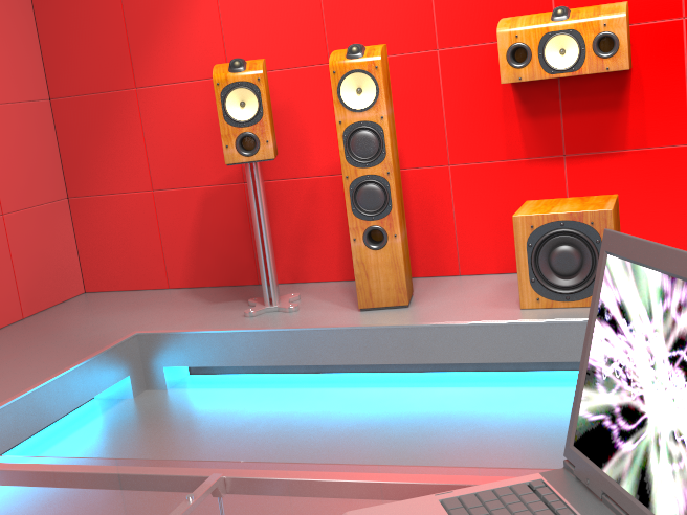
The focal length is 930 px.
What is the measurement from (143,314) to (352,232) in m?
1.12

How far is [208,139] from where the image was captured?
4442 millimetres

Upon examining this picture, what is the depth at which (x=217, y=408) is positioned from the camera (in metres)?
3.57

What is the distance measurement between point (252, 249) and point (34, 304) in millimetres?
1082

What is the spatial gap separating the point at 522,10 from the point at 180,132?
5.59 feet

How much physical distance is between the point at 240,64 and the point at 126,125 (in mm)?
1067

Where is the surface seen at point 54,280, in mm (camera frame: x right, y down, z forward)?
(-1434, 113, 4645)

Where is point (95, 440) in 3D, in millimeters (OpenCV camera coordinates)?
(-902, 666, 3391)

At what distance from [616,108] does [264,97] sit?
144 centimetres

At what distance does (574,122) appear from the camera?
3869 millimetres

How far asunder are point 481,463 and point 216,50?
2434 millimetres

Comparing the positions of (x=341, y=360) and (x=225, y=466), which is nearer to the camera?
(x=225, y=466)

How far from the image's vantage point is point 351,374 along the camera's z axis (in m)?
3.78

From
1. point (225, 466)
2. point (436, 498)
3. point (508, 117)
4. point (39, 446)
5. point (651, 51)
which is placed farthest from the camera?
point (508, 117)

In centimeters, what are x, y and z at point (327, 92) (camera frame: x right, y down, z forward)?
(-7, -74, 420)

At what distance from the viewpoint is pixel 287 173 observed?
4.35 meters

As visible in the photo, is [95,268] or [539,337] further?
[95,268]

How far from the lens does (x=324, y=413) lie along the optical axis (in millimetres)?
3362

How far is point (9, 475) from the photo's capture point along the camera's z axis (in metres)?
1.28

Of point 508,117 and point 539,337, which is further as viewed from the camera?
point 508,117

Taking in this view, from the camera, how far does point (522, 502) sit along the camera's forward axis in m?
0.97

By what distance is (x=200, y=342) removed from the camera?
12.4 feet

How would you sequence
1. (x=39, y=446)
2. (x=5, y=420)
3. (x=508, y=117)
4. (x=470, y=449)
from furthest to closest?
(x=508, y=117), (x=39, y=446), (x=5, y=420), (x=470, y=449)
